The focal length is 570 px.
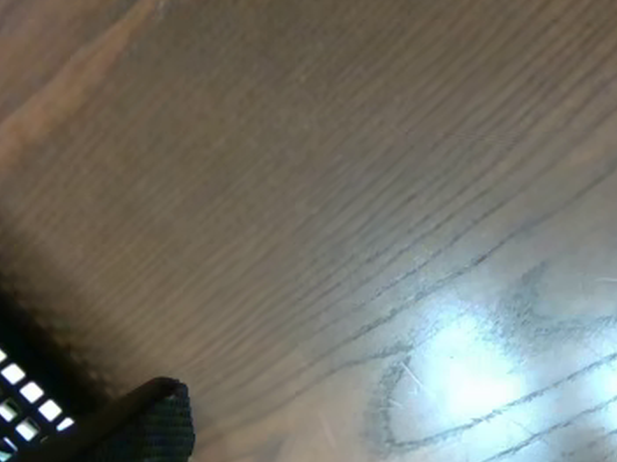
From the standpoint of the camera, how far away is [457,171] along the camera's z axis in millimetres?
231

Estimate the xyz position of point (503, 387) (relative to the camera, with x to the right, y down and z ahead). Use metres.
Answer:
(0.091, 0.073, 0.255)

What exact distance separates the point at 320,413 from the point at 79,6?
0.214 m

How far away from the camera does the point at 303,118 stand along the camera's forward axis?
0.243 meters

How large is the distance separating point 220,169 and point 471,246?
0.116 meters

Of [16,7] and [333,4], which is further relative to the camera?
[16,7]

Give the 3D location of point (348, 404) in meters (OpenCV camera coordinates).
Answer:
(0.021, 0.085, 0.281)

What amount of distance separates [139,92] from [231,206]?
0.205 feet

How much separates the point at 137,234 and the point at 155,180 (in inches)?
1.14

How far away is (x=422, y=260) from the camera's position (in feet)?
0.812

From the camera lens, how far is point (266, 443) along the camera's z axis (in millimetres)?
301

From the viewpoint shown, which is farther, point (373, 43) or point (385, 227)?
point (385, 227)

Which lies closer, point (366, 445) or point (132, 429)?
point (132, 429)

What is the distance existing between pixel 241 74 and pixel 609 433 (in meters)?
0.231

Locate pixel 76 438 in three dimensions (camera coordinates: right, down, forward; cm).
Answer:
(-2.9, 2.7, 8.0)

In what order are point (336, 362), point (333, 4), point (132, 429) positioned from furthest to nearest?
point (336, 362), point (333, 4), point (132, 429)

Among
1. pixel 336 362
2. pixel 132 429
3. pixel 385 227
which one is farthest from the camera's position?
pixel 336 362

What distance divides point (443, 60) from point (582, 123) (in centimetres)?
6.1

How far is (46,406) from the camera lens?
298mm

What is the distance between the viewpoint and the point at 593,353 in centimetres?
23.8

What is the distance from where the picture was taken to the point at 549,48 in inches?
8.14

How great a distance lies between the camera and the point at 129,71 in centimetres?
25.9

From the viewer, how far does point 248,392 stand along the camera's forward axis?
11.58 inches
